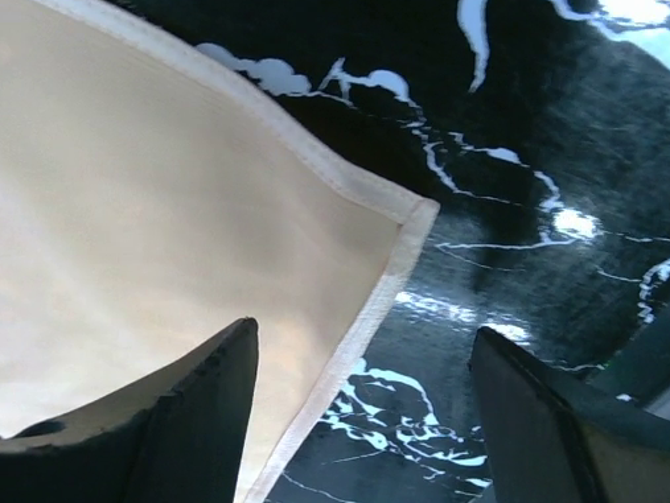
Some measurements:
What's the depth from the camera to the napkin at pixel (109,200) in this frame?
around 0.16 m
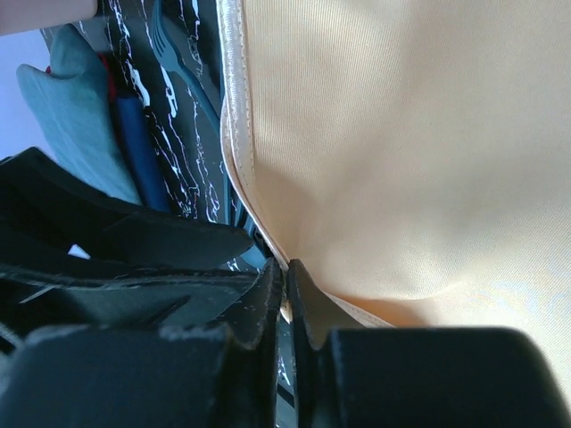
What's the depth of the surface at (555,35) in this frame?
around 0.10 m
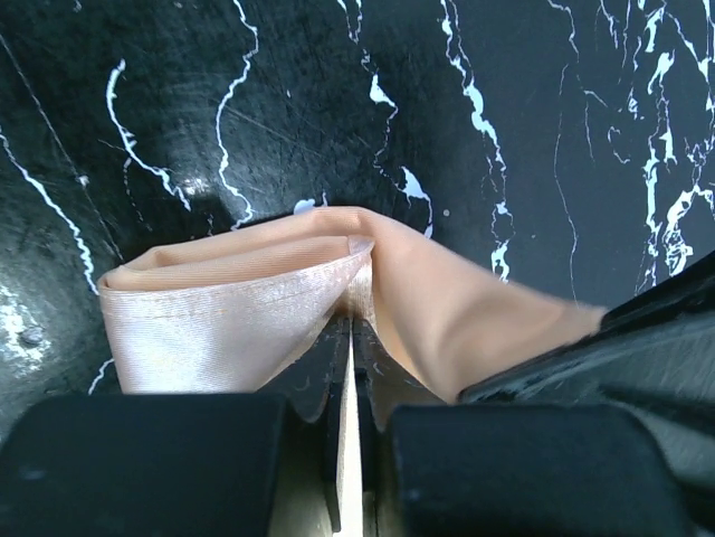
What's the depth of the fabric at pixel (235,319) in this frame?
around 0.12 m
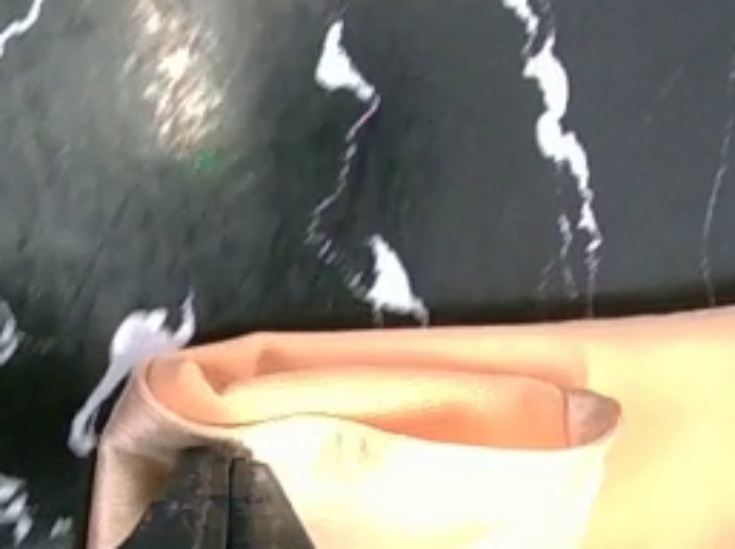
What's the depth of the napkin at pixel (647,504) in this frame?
around 0.22 m
